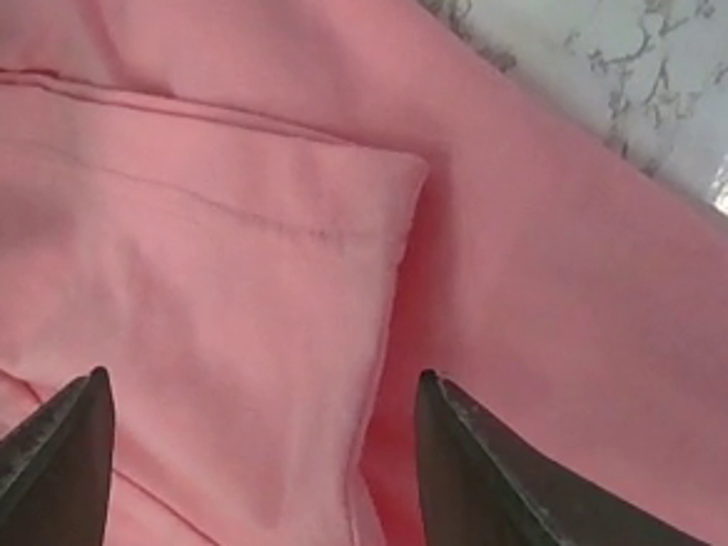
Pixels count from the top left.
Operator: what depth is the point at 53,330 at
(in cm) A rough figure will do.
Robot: 26
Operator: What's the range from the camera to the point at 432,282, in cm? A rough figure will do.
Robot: 19
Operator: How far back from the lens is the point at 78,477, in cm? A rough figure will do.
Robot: 12
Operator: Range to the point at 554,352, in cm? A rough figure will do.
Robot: 18
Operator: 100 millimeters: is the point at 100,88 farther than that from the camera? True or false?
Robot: True.
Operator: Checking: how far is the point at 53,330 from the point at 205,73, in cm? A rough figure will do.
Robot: 9
